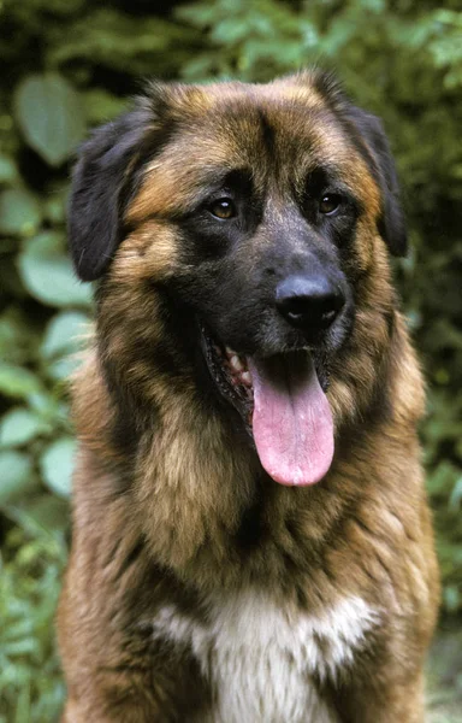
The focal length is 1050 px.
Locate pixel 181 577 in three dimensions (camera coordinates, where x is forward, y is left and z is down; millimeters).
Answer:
(2729, 130, 562)

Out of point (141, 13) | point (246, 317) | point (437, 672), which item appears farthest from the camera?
point (141, 13)

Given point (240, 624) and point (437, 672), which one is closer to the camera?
point (240, 624)

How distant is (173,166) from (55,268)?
2.32m

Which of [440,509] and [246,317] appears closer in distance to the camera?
[246,317]

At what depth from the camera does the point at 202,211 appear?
2.66 meters

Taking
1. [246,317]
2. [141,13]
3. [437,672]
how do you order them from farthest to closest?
1. [141,13]
2. [437,672]
3. [246,317]

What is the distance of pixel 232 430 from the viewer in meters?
2.78

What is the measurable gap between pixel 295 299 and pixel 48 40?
344 cm

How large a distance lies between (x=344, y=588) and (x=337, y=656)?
171mm

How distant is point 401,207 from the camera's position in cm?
298

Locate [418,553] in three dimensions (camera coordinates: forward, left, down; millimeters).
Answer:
(2854, -509, 522)

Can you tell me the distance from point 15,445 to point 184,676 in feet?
6.88

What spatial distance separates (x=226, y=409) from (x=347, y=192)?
0.64m

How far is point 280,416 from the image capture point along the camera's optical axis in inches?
102

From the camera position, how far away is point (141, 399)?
2.75 m

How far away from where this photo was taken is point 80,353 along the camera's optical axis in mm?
3176

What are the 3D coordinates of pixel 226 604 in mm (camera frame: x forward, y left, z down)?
(2723, 11, 629)

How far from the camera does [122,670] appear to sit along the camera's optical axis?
2.72 m

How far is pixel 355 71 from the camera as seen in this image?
471 cm

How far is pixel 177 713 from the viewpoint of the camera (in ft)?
9.11

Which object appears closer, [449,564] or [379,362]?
[379,362]

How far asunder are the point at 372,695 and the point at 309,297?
110 cm
